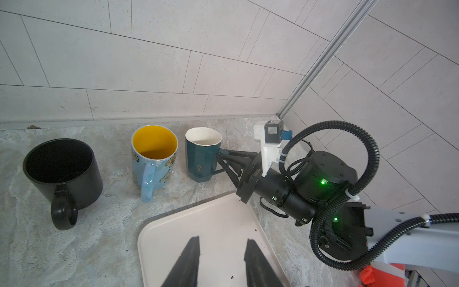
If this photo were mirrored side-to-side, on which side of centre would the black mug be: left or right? Right
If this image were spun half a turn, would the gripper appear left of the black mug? Yes
